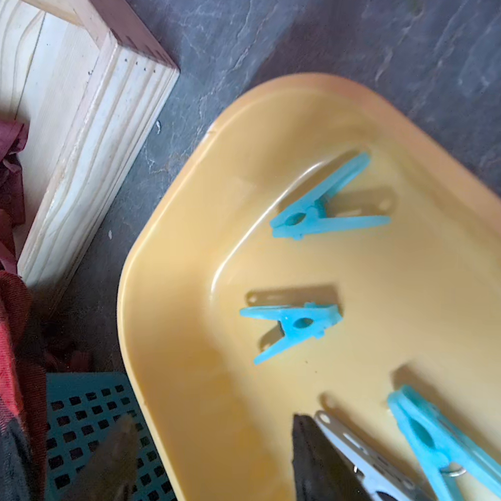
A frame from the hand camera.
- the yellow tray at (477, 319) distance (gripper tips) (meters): 0.112
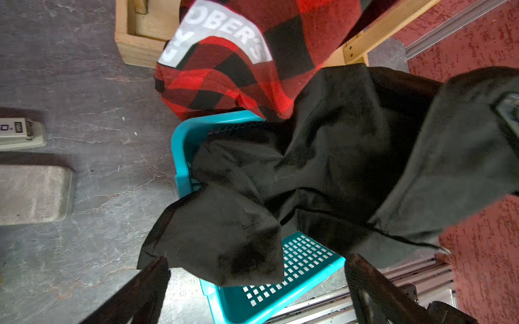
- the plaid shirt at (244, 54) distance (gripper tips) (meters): 0.160
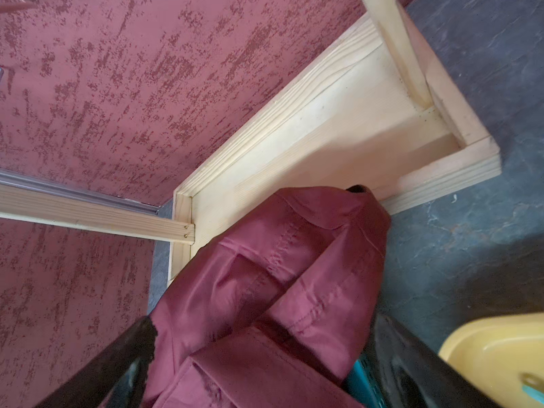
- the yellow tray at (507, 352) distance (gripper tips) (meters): 0.222
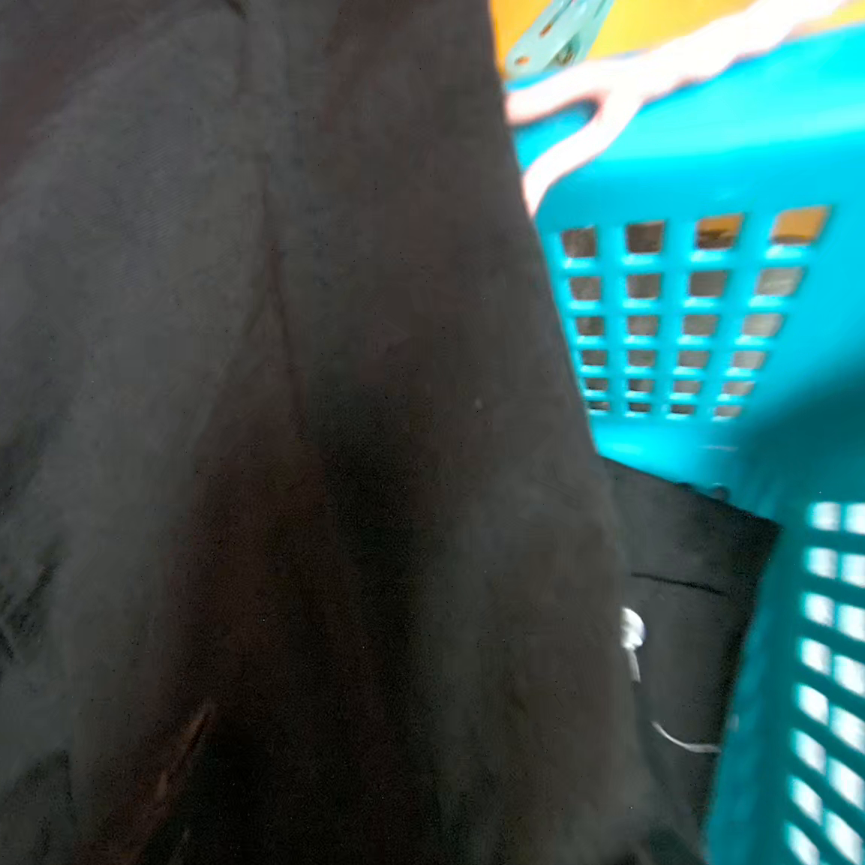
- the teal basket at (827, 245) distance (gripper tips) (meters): 0.106
